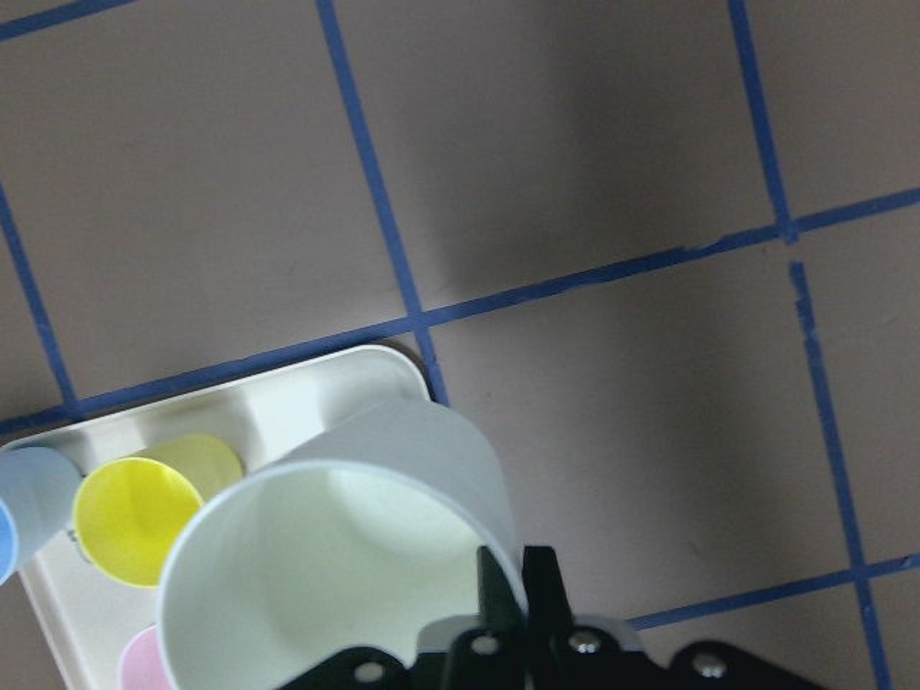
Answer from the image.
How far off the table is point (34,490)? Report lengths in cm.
Point (34,490) is 5 cm above the table.

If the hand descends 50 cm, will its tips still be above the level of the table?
No

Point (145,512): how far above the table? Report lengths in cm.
Relative to the table, the height of point (145,512) is 4 cm.

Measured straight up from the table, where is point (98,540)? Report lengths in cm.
Measured up from the table, point (98,540) is at 7 cm.

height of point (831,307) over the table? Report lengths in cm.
Measured up from the table, point (831,307) is at 0 cm.

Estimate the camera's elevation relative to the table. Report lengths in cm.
The camera is 43 cm above the table.

